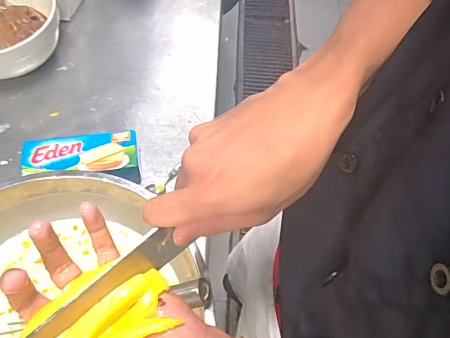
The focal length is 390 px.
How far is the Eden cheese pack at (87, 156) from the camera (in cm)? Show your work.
Edge pixels: (20, 156), (138, 156)
Real span ≈ 17.2 cm
Apparent span = 138 − 20 = 118 px
Depth = focal length × real span / apparent span = 390 × 17.2 / 118 = 56.8 cm
